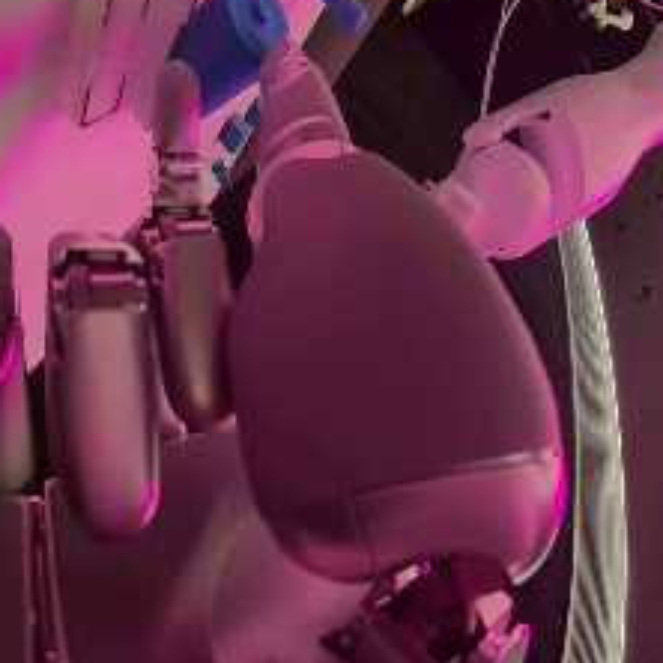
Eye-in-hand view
**i need the depth for the point at (43, 186)
Give it in cm.**
13.6

**i need the depth for the point at (518, 150)
Give it in cm.**
34.6

**i need the depth for the point at (123, 147)
Give it in cm.**
17.6

**i need the depth for the point at (482, 198)
Give it in cm.**
35.2

